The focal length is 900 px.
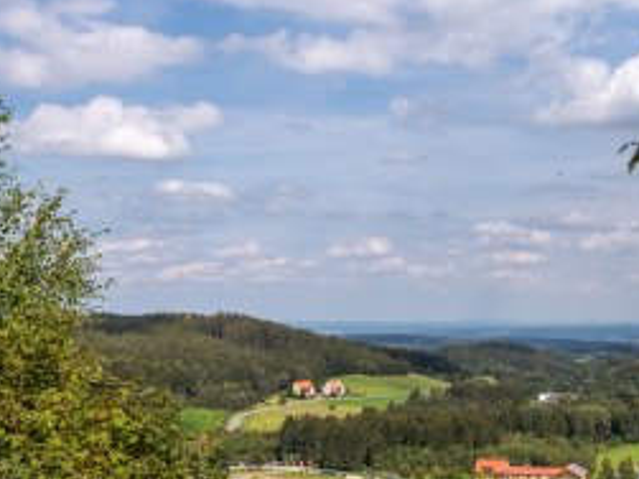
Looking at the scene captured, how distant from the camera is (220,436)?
1177 centimetres

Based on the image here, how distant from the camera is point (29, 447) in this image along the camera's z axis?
10526 mm

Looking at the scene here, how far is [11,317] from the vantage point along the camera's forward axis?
12819mm

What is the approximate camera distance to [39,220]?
15.3 meters

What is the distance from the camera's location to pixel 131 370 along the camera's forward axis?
46.2ft

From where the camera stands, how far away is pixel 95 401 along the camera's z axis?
37.1 ft

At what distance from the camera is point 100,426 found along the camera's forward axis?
10.8m
